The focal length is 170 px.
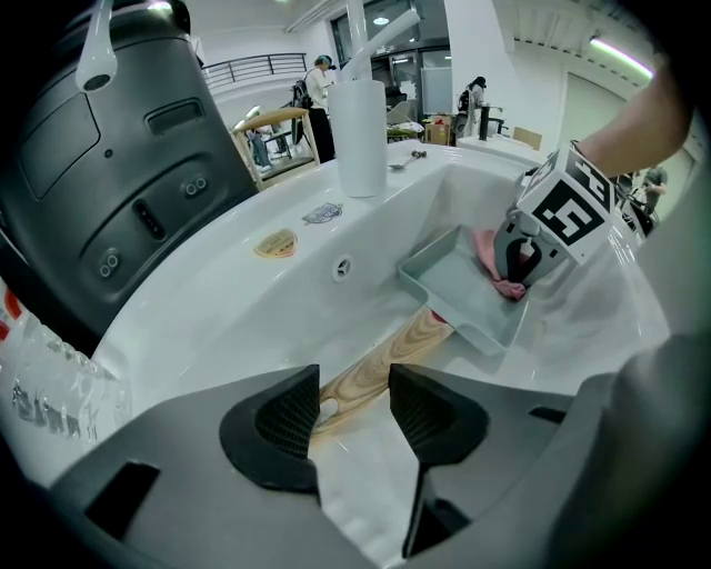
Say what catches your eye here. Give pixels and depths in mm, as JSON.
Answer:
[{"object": "scrubber", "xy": [489, 250], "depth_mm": 223}, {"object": "handle", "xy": [382, 357], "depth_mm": 118}]

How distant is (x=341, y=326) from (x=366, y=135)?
0.196m

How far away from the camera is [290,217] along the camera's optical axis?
0.527ft

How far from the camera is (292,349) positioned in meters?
0.142

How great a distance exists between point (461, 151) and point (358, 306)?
0.382 m

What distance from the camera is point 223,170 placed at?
0.283 m

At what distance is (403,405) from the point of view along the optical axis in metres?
0.078

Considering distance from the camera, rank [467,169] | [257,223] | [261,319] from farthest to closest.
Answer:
[467,169] > [257,223] > [261,319]

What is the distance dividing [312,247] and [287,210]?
0.074 m

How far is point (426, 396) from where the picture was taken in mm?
62

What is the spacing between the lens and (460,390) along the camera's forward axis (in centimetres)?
5.6

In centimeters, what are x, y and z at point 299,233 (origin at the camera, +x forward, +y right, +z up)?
(14.3, -5.0, 4.5)

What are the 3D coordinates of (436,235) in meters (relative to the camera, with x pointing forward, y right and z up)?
(0.287, 0.150, 0.091)

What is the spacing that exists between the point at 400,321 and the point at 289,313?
14.8 centimetres

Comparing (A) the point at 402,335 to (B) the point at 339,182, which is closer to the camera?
(A) the point at 402,335

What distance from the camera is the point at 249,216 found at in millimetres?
147

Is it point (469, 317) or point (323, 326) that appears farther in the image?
point (469, 317)

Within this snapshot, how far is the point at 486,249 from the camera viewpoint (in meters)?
0.228
